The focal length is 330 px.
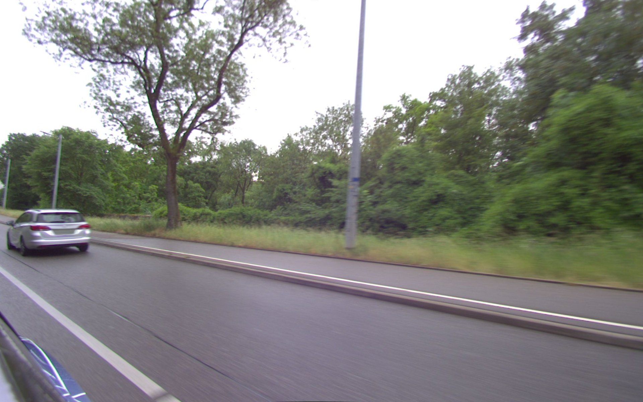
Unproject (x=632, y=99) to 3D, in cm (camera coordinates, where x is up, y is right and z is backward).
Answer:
(249, 807, -854)

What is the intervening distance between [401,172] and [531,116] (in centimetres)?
510

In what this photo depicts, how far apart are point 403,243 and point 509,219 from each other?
318cm

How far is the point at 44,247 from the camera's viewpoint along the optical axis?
30.9 ft

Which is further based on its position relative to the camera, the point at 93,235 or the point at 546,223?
the point at 93,235

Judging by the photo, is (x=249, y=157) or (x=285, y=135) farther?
(x=249, y=157)

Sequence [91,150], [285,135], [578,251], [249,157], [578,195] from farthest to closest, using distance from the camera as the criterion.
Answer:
[249,157], [285,135], [91,150], [578,195], [578,251]

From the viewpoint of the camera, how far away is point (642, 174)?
8634mm

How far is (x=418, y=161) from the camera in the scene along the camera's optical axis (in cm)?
1416

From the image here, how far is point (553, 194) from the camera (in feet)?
29.9

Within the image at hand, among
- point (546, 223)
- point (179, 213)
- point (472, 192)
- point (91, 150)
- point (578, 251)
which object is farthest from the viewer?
point (91, 150)

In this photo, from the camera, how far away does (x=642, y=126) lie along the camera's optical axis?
323 inches

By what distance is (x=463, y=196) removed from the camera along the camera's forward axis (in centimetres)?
1291

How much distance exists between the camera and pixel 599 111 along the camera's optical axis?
8722 mm

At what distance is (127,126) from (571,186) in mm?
21720

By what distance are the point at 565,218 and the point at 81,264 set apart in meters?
13.1

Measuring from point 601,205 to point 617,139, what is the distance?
5.47ft

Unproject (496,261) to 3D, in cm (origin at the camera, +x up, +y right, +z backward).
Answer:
(-142, 426, -792)

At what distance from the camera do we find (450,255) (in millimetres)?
8332

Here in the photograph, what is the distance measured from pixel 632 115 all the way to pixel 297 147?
36.0 m

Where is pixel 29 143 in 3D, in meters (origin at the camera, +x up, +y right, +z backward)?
(10.15, -53.39, -62.26)

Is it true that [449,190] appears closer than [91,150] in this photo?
Yes

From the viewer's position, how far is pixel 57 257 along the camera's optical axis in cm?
1033
